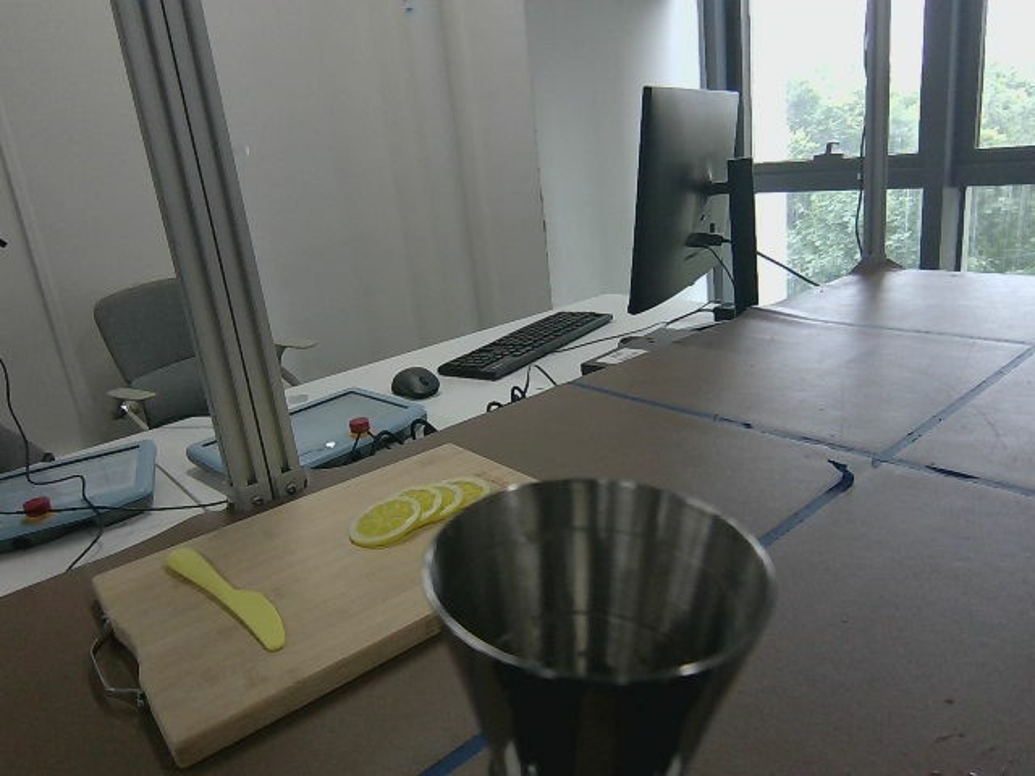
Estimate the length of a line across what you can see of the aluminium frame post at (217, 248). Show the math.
Real span ≈ 6.4 cm
Opposite edges: (172, 259), (251, 241)
Span in the image = √((251 - 172)² + (259 - 241)²) = 81 px
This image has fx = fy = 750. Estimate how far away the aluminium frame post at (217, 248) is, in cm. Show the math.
Distance = focal length · real span / span in the image = 750 · 6.4 / 81 = 59.3 cm
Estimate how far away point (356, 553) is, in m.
0.557
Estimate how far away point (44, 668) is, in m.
0.493
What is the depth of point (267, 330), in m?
0.662
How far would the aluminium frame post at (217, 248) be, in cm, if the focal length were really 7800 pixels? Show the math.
Distance = focal length · real span / span in the image = 7800 · 6.4 / 81 = 616.3 cm
